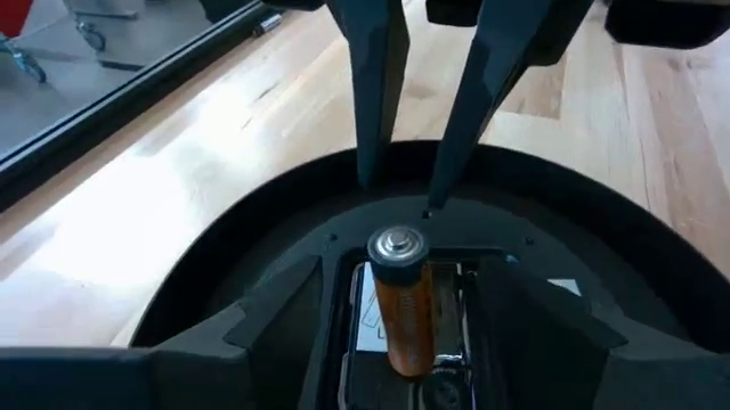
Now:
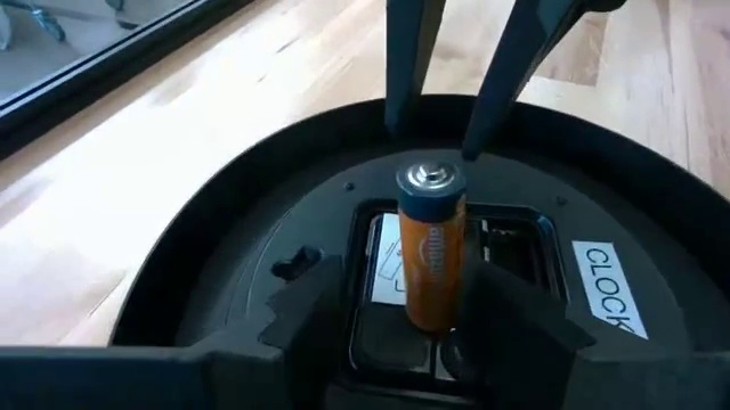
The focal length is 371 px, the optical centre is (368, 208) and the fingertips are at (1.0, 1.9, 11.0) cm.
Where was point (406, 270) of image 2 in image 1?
[387, 324]
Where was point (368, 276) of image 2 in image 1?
[353, 324]
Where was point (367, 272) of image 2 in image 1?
[352, 320]
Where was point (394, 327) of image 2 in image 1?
[381, 375]
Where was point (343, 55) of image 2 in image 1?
[322, 98]
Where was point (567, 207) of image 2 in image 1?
[534, 247]
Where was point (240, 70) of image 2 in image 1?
[224, 117]
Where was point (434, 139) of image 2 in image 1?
[410, 181]
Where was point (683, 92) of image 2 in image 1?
[638, 120]
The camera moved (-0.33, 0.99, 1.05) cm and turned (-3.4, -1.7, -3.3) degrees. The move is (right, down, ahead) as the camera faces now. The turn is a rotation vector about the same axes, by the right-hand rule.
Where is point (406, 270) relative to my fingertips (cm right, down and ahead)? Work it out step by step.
Match in image 1: (387, 324)
Lens distortion: small
Without the rotation = (387, 324) rotated by (3.4, 1.7, 3.3) degrees = (392, 302)
Parallax in y = 302 - 270 = 32 px
Pixels from centre = 302 - 208 = 94 px
Depth = (focal length · move down - pixels from centre · move ahead) / parallax = (371 · 0.99 - 94 · 1.05) / 32 = (367.29 - 98.7) / 32 = 268.59 / 32 = 8.4 cm
Right of the camera = (x - centre x) · depth / focal length = (406 - 368) · 8.4 / 371 = 0.9 cm
Down from the camera = (y - centre y) · depth / focal length = (270 - 208) · 8.4 / 371 = 1.4 cm
Offset = (right, down, depth) - fingertips = (0.9, 1.4, 8.4) - (1.0, 1.9, 11.0) = (-0.1, -0.5, -2.6) cm
Would closing now pinch that exact spot? maybe
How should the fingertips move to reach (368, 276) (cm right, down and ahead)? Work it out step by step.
Match in image 1: (353, 324)
Lens distortion: small
Without the rotation = (353, 324) rotated by (3.4, 1.7, 3.3) degrees = (358, 299)
Parallax in y = 299 - 276 = 23 px
Pixels from centre = 299 - 208 = 91 px
Depth = (focal length · move down - pixels from centre · move ahead) / parallax = (371 · 0.99 - 91 · 1.05) / 23 = (367.29 - 95.55) / 23 = 271.74 / 23 = 11.8 cm
Right of the camera = (x - centre x) · depth / focal length = (368 - 368) · 11.8 / 371 = 0.0 cm
Down from the camera = (y - centre y) · depth / focal length = (276 - 208) · 11.8 / 371 = 2.2 cm
Offset = (right, down, depth) - fingertips = (0.0, 2.2, 11.8) - (1.0, 1.9, 11.0) = (-1.0, 0.3, 0.8) cm
Would closing now pinch that exact spot? maybe
